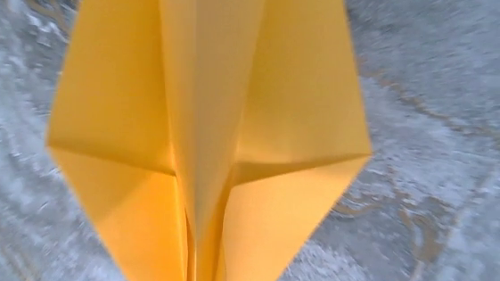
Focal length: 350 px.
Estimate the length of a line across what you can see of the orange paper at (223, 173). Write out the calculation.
Real span ≈ 10.1 cm
Opposite edges: (64, 173), (356, 173)
Span in the image = 356 - 64 = 292 px
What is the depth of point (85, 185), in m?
0.108
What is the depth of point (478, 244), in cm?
15.1
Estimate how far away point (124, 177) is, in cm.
11.6
